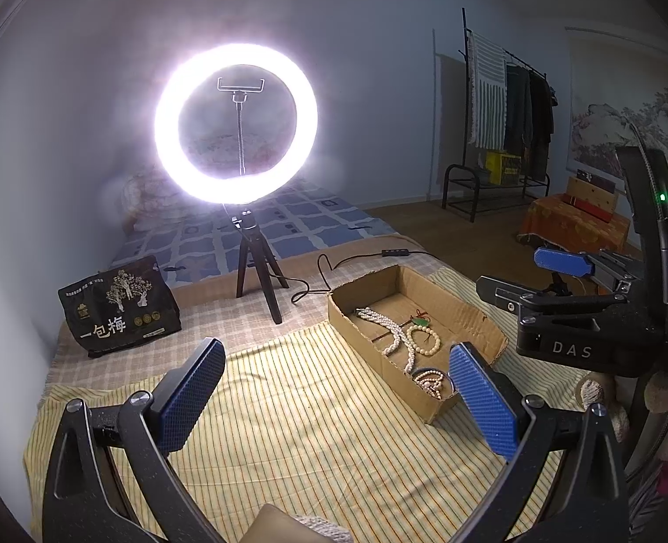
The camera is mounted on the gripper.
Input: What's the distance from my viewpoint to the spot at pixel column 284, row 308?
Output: The camera is 51.6cm from the spot at pixel column 284, row 308.
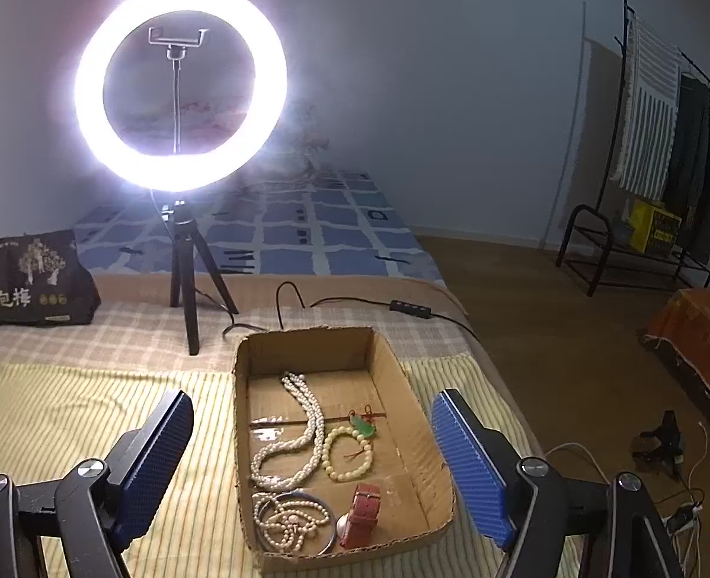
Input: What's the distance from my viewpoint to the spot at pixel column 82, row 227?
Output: The camera is 83.2cm from the spot at pixel column 82, row 227.
